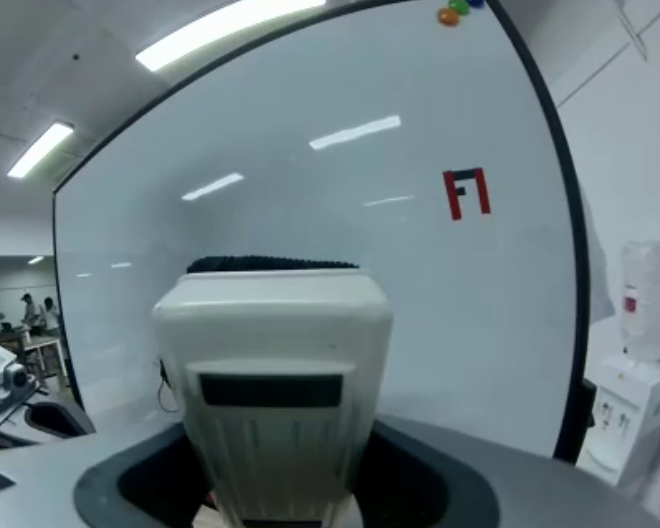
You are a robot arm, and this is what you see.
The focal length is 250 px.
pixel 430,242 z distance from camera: 303 mm.
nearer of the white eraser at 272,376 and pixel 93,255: The white eraser at 272,376.
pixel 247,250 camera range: 355 mm.
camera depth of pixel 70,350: 508 mm.
